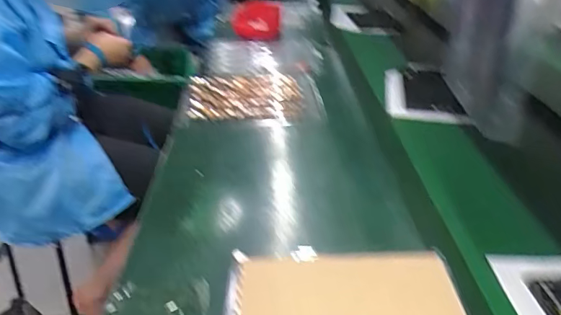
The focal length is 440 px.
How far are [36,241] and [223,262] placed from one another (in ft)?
2.236

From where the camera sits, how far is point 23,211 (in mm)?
941

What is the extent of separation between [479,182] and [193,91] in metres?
0.585

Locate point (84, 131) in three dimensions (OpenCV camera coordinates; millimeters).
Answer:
(-458, -61, 1019)

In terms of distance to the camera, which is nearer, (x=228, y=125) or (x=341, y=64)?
(x=228, y=125)

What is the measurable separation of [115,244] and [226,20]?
861mm

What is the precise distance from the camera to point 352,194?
687 mm

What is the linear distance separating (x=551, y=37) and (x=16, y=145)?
4.567 ft

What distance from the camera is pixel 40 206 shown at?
942 millimetres

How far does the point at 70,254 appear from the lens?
4.939 feet

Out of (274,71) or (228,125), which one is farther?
(274,71)

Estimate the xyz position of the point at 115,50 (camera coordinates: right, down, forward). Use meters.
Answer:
(-0.416, -0.268, 1.097)

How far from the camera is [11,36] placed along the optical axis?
0.842 m

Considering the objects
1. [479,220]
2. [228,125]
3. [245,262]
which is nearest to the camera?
[245,262]

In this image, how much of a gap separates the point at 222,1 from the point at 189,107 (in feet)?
5.007

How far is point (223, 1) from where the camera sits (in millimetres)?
2170

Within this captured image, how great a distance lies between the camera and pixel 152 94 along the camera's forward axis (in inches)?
50.73

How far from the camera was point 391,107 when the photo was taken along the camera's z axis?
38.14 inches

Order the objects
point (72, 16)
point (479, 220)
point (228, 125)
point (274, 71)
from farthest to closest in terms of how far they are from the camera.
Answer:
point (72, 16) → point (274, 71) → point (228, 125) → point (479, 220)

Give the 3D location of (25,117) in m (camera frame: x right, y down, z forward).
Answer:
(-0.484, -0.075, 0.826)

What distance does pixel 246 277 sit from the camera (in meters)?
0.446

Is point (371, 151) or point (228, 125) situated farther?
point (228, 125)

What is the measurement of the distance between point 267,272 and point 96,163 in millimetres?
657
